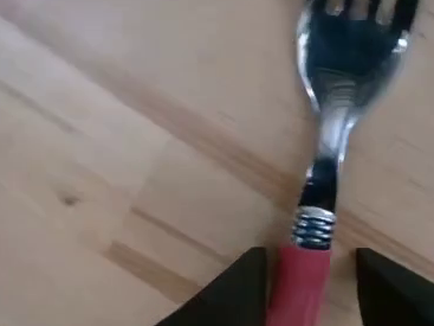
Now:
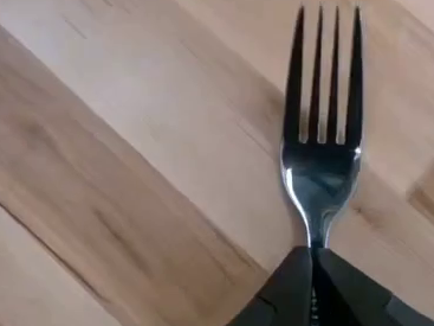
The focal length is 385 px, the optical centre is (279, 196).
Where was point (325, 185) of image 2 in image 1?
moved
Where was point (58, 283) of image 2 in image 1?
out of view
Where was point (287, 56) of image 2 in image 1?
out of view
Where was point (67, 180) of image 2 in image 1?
out of view
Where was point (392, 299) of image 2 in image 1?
on the gripper
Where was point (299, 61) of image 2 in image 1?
out of view
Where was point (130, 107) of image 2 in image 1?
out of view
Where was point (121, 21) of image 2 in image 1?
out of view
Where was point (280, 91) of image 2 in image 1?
out of view
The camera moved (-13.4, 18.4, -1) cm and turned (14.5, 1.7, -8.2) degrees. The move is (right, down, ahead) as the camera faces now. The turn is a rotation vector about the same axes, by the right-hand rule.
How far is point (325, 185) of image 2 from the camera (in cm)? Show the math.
Match in image 1: it moved, so can't triangulate
Estimated depth ≈ 11.4 cm
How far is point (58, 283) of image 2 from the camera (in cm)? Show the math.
Match in image 1: out of view, so can't triangulate
Estimated depth ≈ 12.2 cm
